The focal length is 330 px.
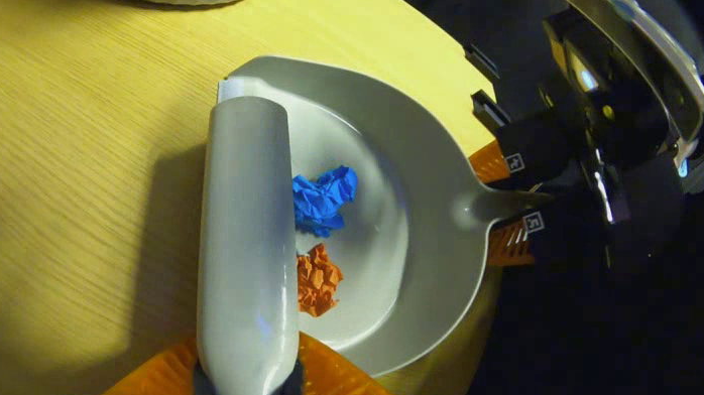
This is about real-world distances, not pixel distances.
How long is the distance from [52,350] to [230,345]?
0.099 meters

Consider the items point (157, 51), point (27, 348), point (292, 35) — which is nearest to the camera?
point (27, 348)

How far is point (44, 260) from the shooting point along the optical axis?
0.096 meters

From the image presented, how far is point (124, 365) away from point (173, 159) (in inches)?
4.90

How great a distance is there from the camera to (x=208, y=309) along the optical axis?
3.75 inches

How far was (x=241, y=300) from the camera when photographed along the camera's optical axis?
0.322ft

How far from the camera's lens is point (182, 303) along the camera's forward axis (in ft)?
0.430

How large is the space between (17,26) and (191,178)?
18.8 cm

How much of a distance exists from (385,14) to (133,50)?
0.266m

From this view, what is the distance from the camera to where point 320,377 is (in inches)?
3.89

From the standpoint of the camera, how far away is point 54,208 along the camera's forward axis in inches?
4.10

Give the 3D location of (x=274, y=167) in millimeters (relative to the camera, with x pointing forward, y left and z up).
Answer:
(126, 31, 14)

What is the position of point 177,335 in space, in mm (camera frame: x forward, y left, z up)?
(126, 78, -78)

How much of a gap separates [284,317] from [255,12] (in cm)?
24.0

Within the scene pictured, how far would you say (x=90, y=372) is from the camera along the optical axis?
0.094 m

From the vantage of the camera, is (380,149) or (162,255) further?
(380,149)

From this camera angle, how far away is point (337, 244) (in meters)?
0.193

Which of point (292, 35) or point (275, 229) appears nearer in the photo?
point (275, 229)

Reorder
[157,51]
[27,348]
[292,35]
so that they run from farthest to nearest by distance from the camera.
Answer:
1. [292,35]
2. [157,51]
3. [27,348]

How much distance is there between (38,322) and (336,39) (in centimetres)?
29.8

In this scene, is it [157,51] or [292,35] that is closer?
[157,51]

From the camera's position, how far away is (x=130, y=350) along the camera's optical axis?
11.0 centimetres

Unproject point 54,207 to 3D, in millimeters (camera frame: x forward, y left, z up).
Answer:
(104, 137, -7)
